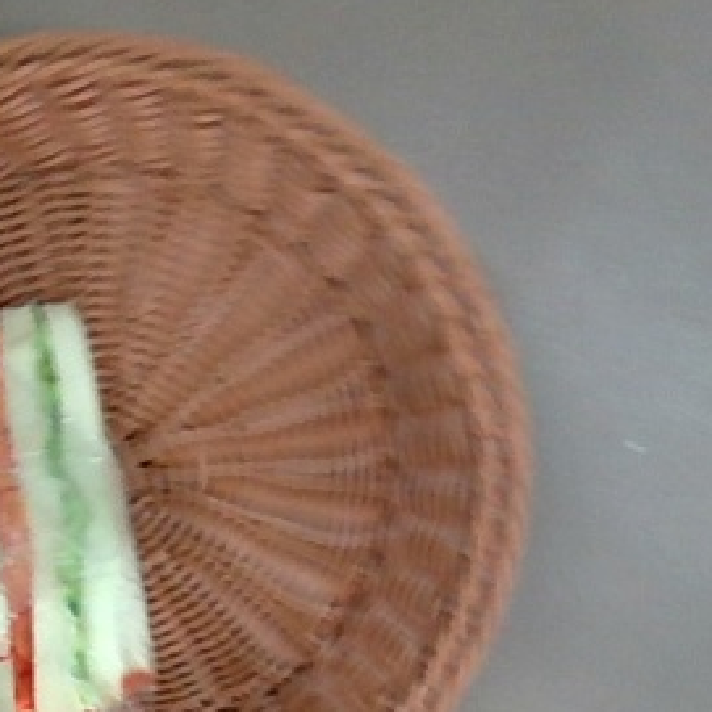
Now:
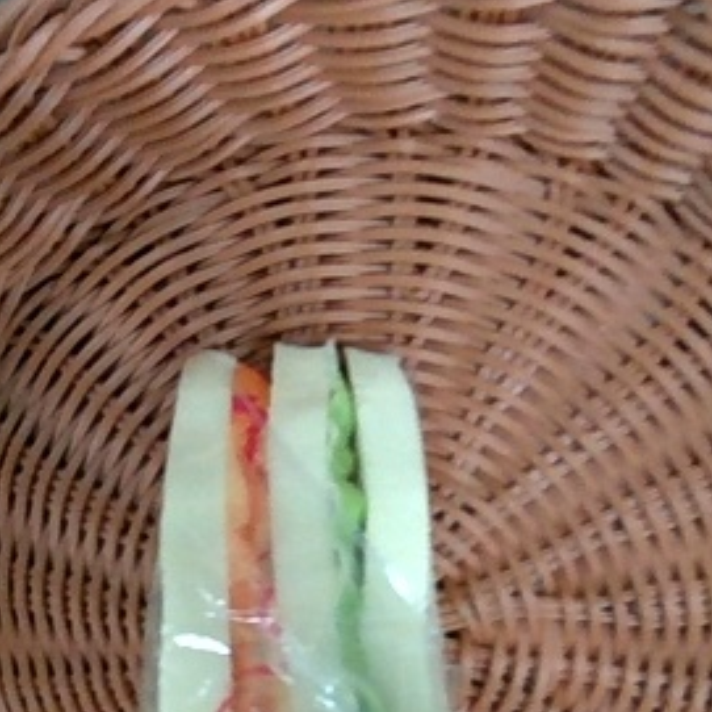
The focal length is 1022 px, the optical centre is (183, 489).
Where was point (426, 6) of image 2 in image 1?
[34, 106]
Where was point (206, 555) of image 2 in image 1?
out of view
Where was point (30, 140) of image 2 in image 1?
out of view
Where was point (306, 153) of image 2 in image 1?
out of view
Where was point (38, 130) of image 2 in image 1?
out of view
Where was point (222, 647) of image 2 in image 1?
out of view
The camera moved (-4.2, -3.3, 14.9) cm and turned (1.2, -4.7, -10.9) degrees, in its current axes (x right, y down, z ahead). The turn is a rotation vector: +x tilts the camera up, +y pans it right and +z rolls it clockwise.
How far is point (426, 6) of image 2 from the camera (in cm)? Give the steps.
In image 1: (34, 106)
Lens distortion: small
Corrected for the turn = (34, 106) rotated by (-1.2, 4.7, 10.9) degrees = (191, 119)
Shift in x = 191 - 426 = -235 px
Pixels from centre = 191 - 183 = 8 px
Depth = (focal length × move right - pixels from centre × move ahead) / shift = (1022 × (-4.2) - 8 × 14.9) / (-235) = (-4292.4 - 119.2) / (-235) = -4411.6 / (-235) = 18.8 cm
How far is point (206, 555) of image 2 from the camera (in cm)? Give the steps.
In image 1: out of view, so can't triangulate
Depth by eye ≈ 18.9 cm
